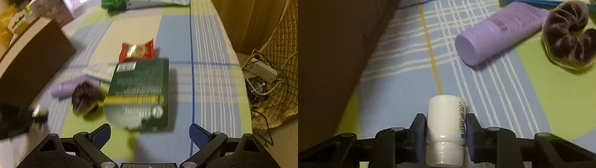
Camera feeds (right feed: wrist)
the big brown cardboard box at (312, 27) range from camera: 11.9 cm.
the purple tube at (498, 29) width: 3.4 cm.
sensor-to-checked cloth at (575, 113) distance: 17.1 cm.
